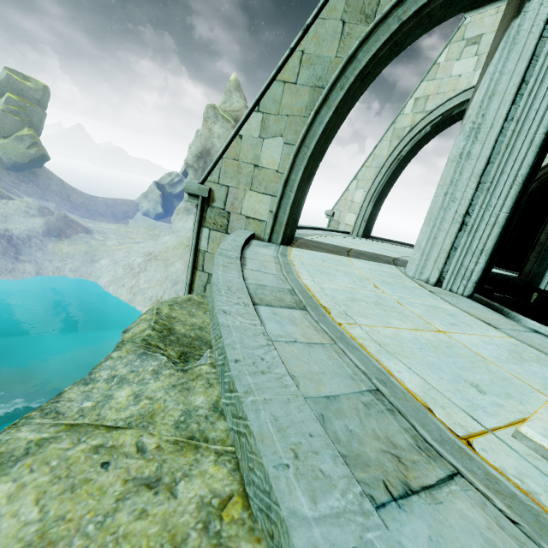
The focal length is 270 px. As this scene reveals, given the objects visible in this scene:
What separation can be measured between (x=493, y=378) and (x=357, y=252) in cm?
444

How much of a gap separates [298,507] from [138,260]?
130 ft

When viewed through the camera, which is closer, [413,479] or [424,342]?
[413,479]

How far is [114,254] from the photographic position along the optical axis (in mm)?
38156

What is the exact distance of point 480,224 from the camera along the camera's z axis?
12.9 feet

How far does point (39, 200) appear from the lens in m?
48.4

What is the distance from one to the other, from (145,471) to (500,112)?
5.24m

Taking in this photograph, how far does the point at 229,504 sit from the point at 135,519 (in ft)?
0.85

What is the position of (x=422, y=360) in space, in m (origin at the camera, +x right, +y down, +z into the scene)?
(0.98, 0.57, 1.81)

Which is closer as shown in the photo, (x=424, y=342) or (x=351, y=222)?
(x=424, y=342)

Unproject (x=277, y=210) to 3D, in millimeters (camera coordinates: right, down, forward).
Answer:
(64, -1053, 4523)

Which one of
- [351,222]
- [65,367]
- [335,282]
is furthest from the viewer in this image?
[65,367]

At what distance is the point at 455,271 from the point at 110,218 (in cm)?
6644

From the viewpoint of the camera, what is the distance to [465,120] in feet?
13.6

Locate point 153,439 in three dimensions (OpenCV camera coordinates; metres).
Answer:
(-0.46, 0.63, 1.04)

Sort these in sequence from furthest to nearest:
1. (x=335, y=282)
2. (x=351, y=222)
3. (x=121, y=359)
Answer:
(x=351, y=222) → (x=335, y=282) → (x=121, y=359)

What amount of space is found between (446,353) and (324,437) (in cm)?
156

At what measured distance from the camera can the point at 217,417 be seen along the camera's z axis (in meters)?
1.77

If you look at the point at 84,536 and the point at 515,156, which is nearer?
the point at 84,536

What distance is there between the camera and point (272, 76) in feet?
13.5

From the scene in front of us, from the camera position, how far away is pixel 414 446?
1089mm

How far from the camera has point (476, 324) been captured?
2889 millimetres

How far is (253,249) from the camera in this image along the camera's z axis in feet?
12.7
